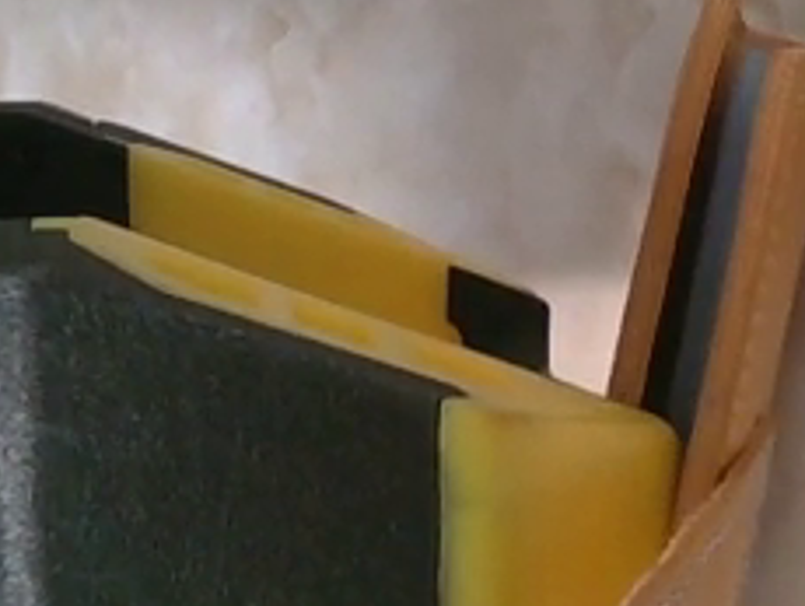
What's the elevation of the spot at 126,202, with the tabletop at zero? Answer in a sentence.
Relative to the tabletop, the height of the spot at 126,202 is 3.2 inches.
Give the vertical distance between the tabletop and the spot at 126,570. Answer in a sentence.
Measured up from the tabletop, the spot at 126,570 is at 4.7 inches.
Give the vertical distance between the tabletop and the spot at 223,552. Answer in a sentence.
The spot at 223,552 is 4.5 inches above the tabletop.
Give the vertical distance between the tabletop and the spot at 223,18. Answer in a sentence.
Relative to the tabletop, the height of the spot at 223,18 is 0.0 inches.
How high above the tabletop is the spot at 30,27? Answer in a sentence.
Relative to the tabletop, the height of the spot at 30,27 is 0.0 inches.
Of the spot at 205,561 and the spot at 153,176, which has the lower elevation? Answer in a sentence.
The one that's lower is the spot at 153,176.
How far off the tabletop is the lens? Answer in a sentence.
The lens's height over the tabletop is 6.8 inches.
